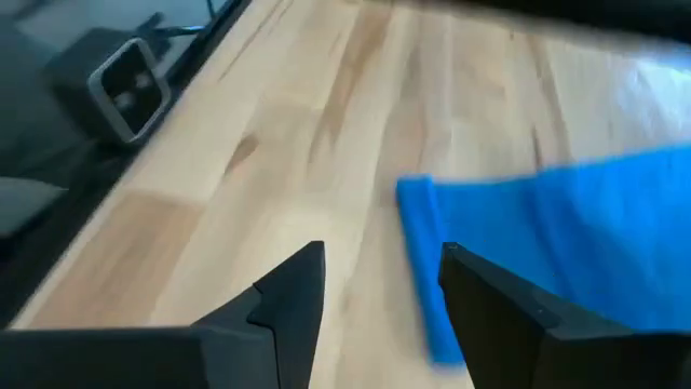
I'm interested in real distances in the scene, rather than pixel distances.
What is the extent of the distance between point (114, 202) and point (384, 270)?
15.2 cm

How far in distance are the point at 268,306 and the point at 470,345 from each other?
0.165 ft

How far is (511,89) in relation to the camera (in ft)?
0.935

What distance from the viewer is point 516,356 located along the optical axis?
0.065 metres

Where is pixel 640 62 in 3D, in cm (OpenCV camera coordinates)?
(27.5, -12.7, 32.8)

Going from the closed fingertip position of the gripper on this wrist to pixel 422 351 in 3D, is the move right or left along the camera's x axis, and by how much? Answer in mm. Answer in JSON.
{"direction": "right", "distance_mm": 22}

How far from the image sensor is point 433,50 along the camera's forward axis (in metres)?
0.307

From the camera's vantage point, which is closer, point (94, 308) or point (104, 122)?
point (94, 308)

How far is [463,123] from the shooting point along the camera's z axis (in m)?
0.255

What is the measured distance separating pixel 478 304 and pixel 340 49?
264mm

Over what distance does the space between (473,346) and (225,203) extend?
0.508 ft

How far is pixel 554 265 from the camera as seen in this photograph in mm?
191

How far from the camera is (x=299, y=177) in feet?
0.695

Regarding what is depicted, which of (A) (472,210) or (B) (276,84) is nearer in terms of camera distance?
(A) (472,210)

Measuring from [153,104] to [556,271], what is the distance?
25.1cm

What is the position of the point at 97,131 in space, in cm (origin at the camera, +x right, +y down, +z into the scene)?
(-13.6, -3.5, 18.5)

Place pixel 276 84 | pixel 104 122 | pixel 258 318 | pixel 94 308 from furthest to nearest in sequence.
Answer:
1. pixel 276 84
2. pixel 104 122
3. pixel 94 308
4. pixel 258 318

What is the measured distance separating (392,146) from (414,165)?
0.067ft

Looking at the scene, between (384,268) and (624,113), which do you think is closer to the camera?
(384,268)

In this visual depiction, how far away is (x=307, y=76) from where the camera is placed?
26.9 cm

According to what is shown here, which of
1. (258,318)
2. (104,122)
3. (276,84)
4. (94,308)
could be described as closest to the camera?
(258,318)

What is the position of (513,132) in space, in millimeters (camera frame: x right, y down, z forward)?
(118, -46, 254)

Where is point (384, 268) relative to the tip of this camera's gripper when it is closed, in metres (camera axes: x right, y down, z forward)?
(0.007, 0.019, 0.074)

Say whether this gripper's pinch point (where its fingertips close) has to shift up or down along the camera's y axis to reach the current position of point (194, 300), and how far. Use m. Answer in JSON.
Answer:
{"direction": "down", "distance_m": 0.031}

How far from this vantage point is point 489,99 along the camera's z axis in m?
0.274

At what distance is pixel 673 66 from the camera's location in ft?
1.075

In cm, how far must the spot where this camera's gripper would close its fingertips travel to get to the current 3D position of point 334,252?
8.0
